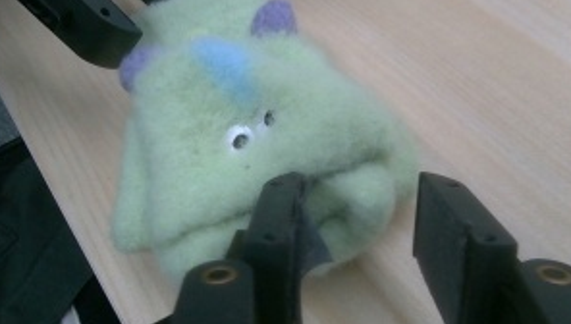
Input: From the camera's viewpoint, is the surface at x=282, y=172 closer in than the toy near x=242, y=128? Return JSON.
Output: {"answer": true}
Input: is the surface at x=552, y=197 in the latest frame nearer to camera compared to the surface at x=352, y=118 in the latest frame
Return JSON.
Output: {"answer": false}
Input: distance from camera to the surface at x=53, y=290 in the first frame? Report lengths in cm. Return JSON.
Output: {"answer_cm": 24.9}
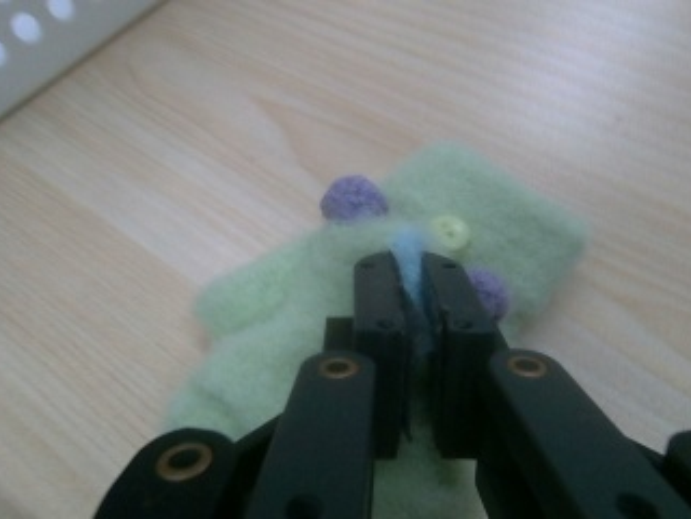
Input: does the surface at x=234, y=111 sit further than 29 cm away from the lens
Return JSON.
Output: {"answer": false}
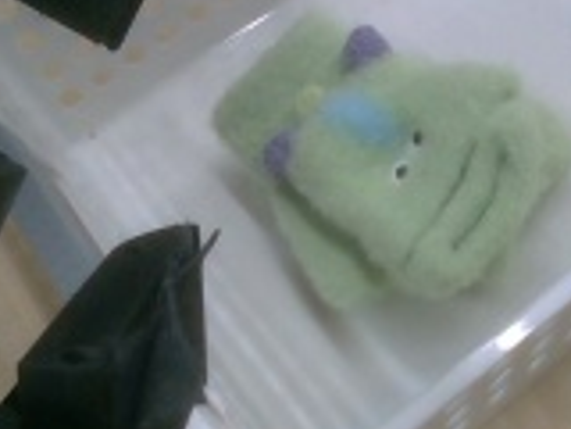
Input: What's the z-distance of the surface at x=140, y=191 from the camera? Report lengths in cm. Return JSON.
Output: {"answer_cm": 31.0}
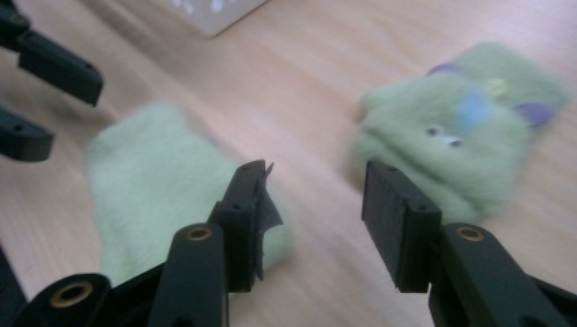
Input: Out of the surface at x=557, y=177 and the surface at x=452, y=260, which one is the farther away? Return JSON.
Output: {"answer": "surface at x=557, y=177"}
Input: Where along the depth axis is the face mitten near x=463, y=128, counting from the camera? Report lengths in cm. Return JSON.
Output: {"answer_cm": 13.6}
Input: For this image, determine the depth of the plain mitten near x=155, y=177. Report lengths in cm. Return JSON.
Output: {"answer_cm": 14.3}
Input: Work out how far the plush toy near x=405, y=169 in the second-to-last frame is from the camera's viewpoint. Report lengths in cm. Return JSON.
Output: {"answer_cm": 24.2}
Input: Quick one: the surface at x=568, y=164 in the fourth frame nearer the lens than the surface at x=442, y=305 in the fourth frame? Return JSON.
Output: {"answer": false}
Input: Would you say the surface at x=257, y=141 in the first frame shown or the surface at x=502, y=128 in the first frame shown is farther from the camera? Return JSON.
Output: {"answer": "surface at x=502, y=128 in the first frame shown"}
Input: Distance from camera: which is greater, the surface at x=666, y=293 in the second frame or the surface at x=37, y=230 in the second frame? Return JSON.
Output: {"answer": "surface at x=37, y=230 in the second frame"}
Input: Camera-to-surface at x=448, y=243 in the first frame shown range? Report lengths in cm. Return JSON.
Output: {"answer_cm": 7.8}
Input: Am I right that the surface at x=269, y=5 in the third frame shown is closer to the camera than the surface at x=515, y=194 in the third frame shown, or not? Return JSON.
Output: {"answer": false}
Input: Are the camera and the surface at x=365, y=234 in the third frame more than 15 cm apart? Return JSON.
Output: {"answer": true}
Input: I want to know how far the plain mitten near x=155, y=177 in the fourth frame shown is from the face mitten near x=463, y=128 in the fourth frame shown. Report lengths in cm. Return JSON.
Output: {"answer_cm": 14.7}
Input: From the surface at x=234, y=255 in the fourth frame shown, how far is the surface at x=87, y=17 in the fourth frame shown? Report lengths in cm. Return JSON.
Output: {"answer_cm": 27.4}
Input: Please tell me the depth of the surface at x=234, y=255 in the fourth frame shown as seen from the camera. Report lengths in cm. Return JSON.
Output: {"answer_cm": 7.0}
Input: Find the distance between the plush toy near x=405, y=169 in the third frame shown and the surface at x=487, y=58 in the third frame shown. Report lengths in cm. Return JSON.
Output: {"answer_cm": 8.7}
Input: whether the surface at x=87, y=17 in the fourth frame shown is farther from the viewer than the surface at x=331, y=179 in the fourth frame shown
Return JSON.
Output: {"answer": true}
